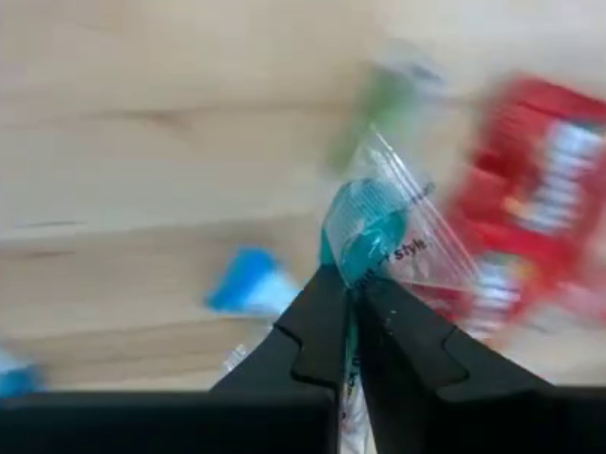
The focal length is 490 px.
(1) Estimate the real-world distance between the spot at x=277, y=128 and the red packet at x=561, y=181. Round it. Write numbers in words.
Solution: Eleven centimetres
(2) depth of the red packet at x=561, y=181
Round it. Write numbers in words.
Solution: Eighteen centimetres
(3) Estimate the camera's range to the spot at x=262, y=268. Round it. Write numbers in words.
Solution: Twenty centimetres
(4) Checking: how far is the spot at x=315, y=80 from my camera right now? Round it. Write numbers in words.
Solution: Eighteen centimetres
